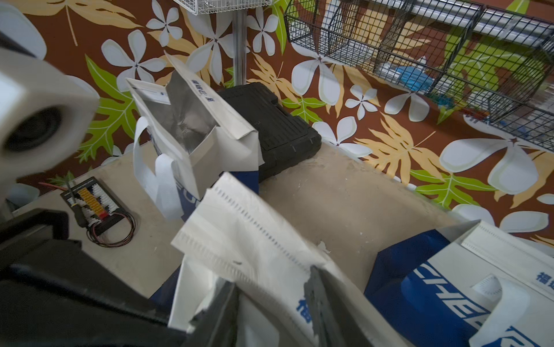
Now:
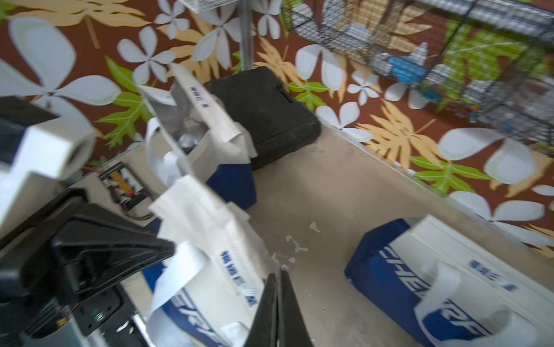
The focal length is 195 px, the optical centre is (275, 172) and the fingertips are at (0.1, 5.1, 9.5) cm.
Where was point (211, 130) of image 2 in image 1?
[218, 126]
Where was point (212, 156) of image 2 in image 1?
[216, 160]
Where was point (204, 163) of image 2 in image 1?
[205, 169]
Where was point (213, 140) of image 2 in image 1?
[220, 138]
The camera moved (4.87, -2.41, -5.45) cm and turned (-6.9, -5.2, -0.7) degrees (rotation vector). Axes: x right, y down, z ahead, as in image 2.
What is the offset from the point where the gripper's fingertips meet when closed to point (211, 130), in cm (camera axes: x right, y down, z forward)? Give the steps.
Same point in image 1: (218, 126)
Lens distortion: small
With the camera's turn undone = (218, 126) rotated by (6.9, 5.2, 0.7) degrees = (236, 101)
Parallax in y = 101 - 130 = -29 px
Pixels from centre = 101 - 172 = -71 px
Depth = (focal length * move down - pixels from centre * move ahead) / parallax = (195 * (-2.41) - (-71) * (-5.45)) / (-29) = (-469.95 - 386.95) / (-29) = -856.9 / (-29) = 29.5 cm
Right of the camera ~ -9.7 cm
Down from the camera ~ -6.0 cm
Offset = (right, down, depth) - fingertips = (-9.7, -6.0, 29.5) - (0.1, 5.1, 9.5) = (-9.8, -11.1, 20.0) cm
Between the fingers? no
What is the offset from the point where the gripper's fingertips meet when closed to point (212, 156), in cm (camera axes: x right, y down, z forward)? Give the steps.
Same point in image 1: (216, 160)
Lens distortion: small
With the camera's turn undone = (216, 160) rotated by (6.9, 5.2, 0.7) degrees = (234, 136)
Parallax in x = 234 - 212 = 22 px
Pixels from centre = 234 - 275 = -41 px
Depth = (focal length * move right - pixels from centre * move ahead) / parallax = (195 * 4.87 - (-41) * (-5.45)) / 22 = (949.65 - 223.45) / 22 = 726.2 / 22 = 33.0 cm
Right of the camera ~ -10.7 cm
Down from the camera ~ -2.5 cm
Offset = (right, down, depth) - fingertips = (-10.7, -2.5, 33.0) - (0.1, 5.1, 9.5) = (-10.8, -7.6, 23.5) cm
Between the fingers? no
